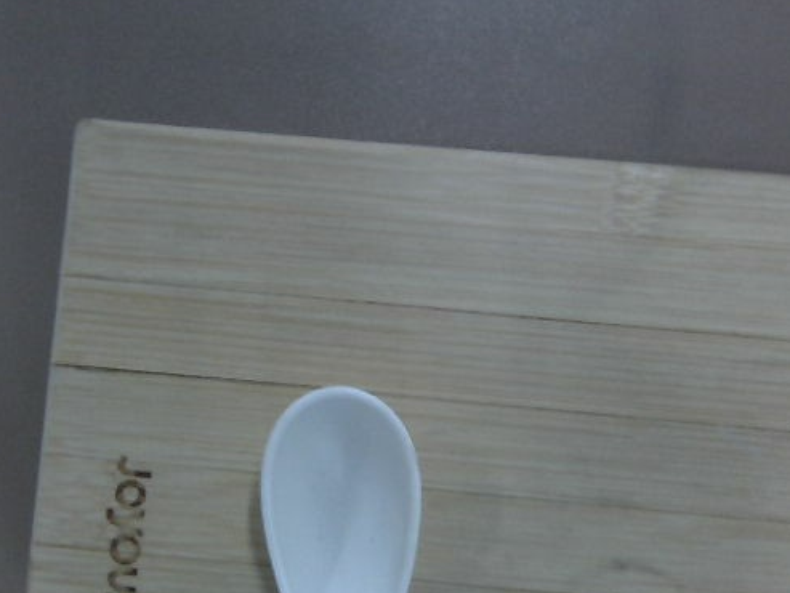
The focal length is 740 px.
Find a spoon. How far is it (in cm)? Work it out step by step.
Position in the image: (342, 483)
Opposite edges: (274, 570), (411, 570)
Span in pixels = 411 − 274 = 137 px
Real span ≈ 3.2 cm
Depth = focal length × real span / span in pixels = 740 × 3.2 / 137 = 17.3 cm
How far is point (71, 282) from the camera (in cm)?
18.6
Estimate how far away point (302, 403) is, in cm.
17.4
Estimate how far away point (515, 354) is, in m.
0.184
